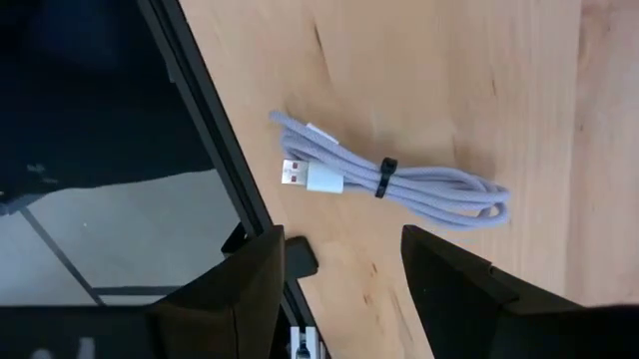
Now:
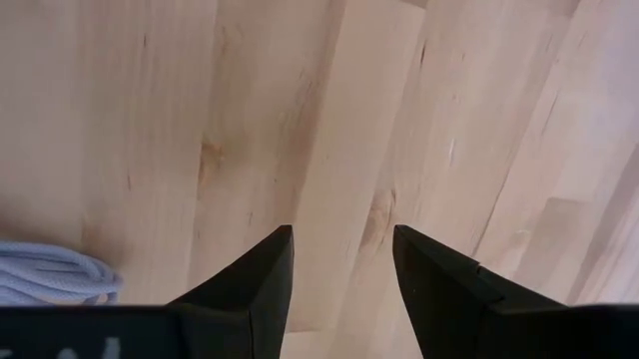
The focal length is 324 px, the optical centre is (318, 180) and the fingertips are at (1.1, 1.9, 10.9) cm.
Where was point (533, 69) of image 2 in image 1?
out of view
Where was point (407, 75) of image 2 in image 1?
out of view
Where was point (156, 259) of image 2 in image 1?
[530, 167]
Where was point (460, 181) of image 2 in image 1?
out of view
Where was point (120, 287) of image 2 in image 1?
[507, 197]
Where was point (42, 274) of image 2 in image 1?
[443, 191]
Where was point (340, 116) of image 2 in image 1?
out of view
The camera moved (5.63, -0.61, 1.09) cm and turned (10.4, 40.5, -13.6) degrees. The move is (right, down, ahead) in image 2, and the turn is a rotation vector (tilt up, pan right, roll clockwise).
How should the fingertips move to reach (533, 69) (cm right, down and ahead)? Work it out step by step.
Same point in image 1: out of view, so can't triangulate
Depth by eye ≈ 18.8 cm
Right of the camera ≈ 12.7 cm
Down from the camera ≈ -6.6 cm
From the fingertips = (right, down, depth) − fingertips = (12.7, -6.6, 18.8) − (1.1, 1.9, 10.9) = (11.6, -8.5, 7.9) cm
Between the fingers? no
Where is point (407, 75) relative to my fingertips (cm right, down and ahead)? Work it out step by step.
Same point in image 1: out of view, so can't triangulate
Depth by eye ≈ 16.5 cm
Right of the camera = (x − centre x) × depth ÷ focal length = (407 − 318) × 16.5 ÷ 324 = 4.5 cm
Down from the camera = (y − centre y) × depth ÷ focal length = (75 − 180) × 16.5 ÷ 324 = -5.3 cm
From the fingertips = (right, down, depth) − fingertips = (4.5, -5.3, 16.5) − (1.1, 1.9, 10.9) = (3.4, -7.2, 5.6) cm
Between the fingers? no
